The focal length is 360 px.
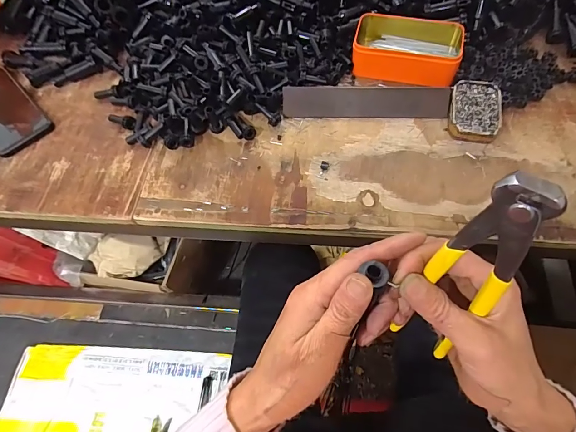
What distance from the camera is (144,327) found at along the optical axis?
3.677 ft

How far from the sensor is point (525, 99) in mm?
441

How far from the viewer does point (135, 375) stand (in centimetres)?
105.8

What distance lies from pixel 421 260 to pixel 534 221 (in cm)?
7.4

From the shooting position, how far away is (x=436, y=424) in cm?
40.9

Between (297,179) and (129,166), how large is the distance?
0.705ft

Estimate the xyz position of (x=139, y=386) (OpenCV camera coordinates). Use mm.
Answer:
(-407, 472, 1044)

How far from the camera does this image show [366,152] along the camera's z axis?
45.2 cm

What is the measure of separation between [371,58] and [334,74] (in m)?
0.054

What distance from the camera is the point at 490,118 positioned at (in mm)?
433

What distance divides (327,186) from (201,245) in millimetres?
725

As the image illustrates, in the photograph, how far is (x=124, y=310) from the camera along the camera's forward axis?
1142 mm

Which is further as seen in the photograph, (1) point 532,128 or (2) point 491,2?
(2) point 491,2

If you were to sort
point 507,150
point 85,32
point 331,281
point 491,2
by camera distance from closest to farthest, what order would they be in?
point 331,281, point 507,150, point 491,2, point 85,32

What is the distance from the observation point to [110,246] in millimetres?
925

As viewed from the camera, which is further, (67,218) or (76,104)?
(76,104)

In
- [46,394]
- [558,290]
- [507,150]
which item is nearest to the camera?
[507,150]

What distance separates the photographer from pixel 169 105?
489 mm

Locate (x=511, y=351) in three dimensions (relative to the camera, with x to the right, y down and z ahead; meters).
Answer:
(0.135, 0.082, 0.206)

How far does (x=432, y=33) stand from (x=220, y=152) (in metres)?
0.339

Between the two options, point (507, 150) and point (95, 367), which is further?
point (95, 367)

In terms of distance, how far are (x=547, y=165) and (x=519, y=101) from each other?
96 millimetres

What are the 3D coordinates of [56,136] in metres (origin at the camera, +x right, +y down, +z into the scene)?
(-0.302, -0.105, 0.509)
